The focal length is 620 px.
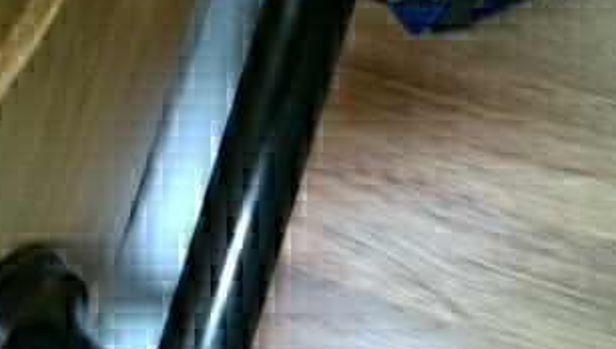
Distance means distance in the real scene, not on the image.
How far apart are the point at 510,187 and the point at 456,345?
0.183 feet

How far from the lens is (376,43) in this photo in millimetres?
215

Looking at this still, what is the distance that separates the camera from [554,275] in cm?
20.4

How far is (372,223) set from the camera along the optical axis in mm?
210

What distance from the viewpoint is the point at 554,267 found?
204 mm

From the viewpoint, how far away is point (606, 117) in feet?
0.677

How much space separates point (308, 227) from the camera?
8.36 inches

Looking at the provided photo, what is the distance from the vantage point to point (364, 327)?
0.208m

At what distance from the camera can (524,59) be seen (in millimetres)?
210

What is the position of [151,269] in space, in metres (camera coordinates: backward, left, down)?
(-0.207, 0.052, 0.032)

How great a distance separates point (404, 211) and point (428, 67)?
50mm

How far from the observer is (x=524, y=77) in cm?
21.0

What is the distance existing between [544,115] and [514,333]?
7.3 centimetres

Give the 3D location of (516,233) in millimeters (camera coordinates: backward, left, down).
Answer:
(-206, -69, 20)

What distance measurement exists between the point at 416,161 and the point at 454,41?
4.3 cm

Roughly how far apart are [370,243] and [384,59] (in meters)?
0.064

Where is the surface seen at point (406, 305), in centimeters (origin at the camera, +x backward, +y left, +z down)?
(-20.7, -3.3, 4.4)
